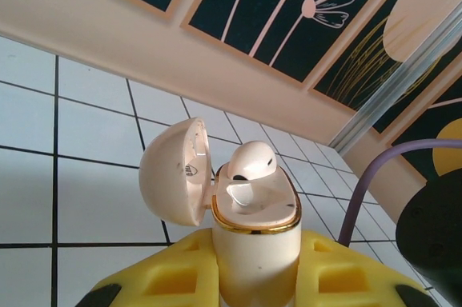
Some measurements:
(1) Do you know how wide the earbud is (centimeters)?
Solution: 1.5
